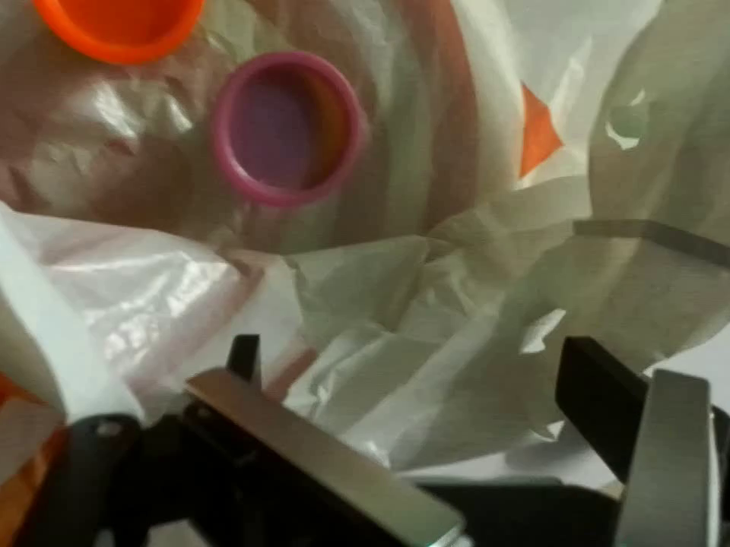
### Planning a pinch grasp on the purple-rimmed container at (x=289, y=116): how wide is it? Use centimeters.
Around 5.2 cm

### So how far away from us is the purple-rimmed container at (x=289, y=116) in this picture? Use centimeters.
Around 19.3 cm

